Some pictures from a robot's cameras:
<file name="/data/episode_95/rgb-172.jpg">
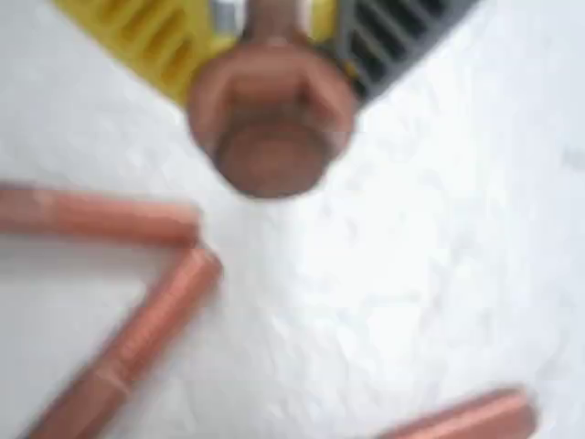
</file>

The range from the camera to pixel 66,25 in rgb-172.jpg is 15 centimeters.
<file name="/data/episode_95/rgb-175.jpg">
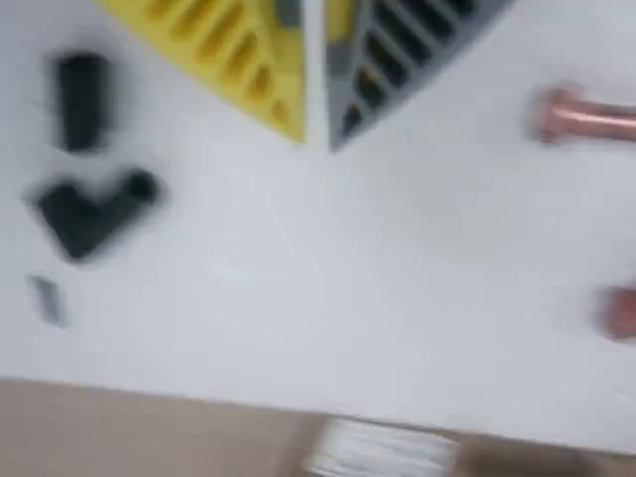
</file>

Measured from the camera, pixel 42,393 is 25 centimeters away.
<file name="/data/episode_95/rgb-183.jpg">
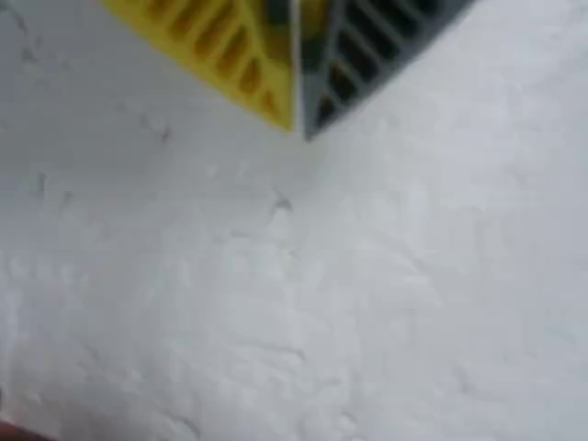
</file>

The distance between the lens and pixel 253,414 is 15 centimeters.
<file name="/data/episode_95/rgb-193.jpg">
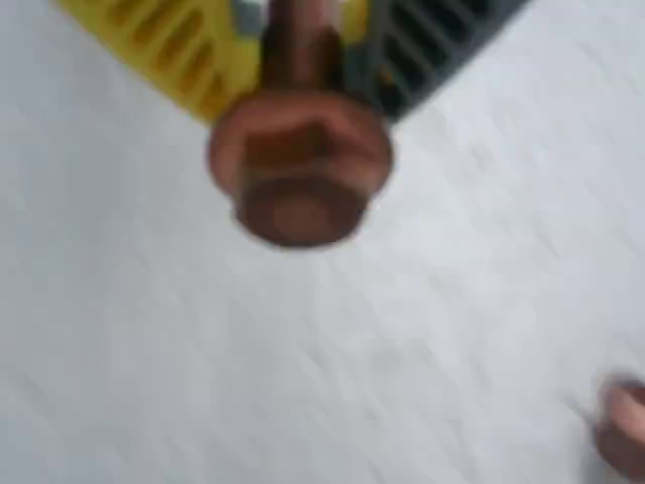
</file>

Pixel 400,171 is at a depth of 19 centimeters.
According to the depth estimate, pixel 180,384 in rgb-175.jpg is 27 centimeters from the camera.
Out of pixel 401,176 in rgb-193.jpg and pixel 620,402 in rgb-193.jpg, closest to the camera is pixel 401,176 in rgb-193.jpg.
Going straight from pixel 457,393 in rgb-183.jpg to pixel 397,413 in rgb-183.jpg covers 2 centimeters.
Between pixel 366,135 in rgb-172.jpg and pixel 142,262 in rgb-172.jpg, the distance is 11 centimeters.
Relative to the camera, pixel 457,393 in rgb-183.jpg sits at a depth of 14 centimeters.
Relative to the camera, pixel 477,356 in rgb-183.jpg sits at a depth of 15 centimeters.
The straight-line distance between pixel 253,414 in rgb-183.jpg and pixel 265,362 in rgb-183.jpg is 2 centimeters.
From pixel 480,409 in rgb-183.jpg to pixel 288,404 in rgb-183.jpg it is 7 centimeters.
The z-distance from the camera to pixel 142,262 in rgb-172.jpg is 18 centimeters.
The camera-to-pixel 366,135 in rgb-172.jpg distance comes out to 16 centimeters.
